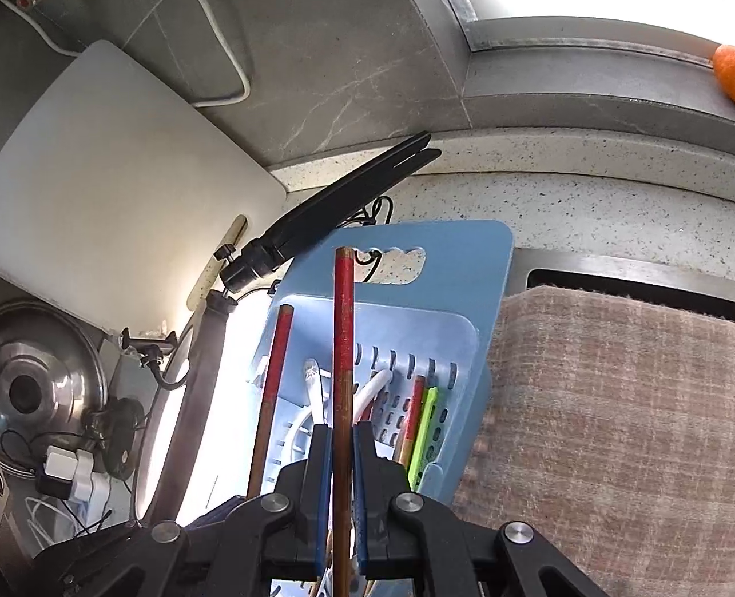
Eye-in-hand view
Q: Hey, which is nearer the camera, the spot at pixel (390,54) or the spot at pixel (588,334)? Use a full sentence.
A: Of the spot at pixel (390,54) and the spot at pixel (588,334), the lower depth value goes to the spot at pixel (588,334).
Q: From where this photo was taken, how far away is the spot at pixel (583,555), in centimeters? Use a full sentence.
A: In this image, the depth of the spot at pixel (583,555) is roughly 12.9 cm.
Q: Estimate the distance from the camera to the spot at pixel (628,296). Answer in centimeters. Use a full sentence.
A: In camera coordinates, the spot at pixel (628,296) has a depth of 21.6 cm.
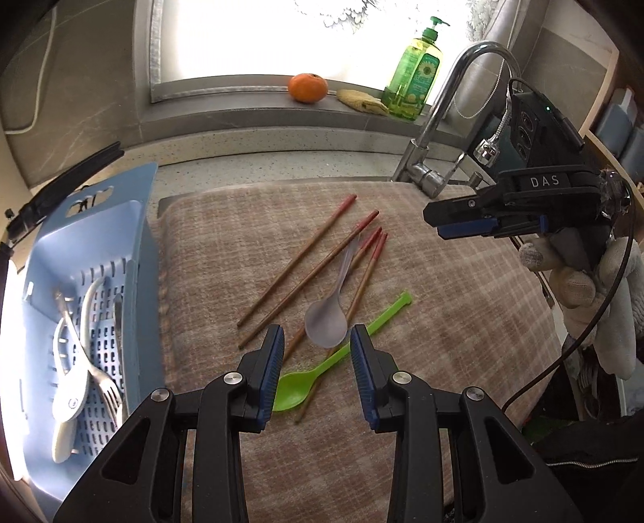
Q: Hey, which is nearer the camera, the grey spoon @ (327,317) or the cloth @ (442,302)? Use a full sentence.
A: Of the grey spoon @ (327,317) and the cloth @ (442,302), the lower depth value goes to the grey spoon.
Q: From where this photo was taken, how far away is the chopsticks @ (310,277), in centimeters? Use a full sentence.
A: In this image, the depth of the chopsticks @ (310,277) is roughly 22.6 cm.
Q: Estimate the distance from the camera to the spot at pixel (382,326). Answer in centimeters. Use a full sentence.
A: In camera coordinates, the spot at pixel (382,326) has a depth of 22.2 cm.
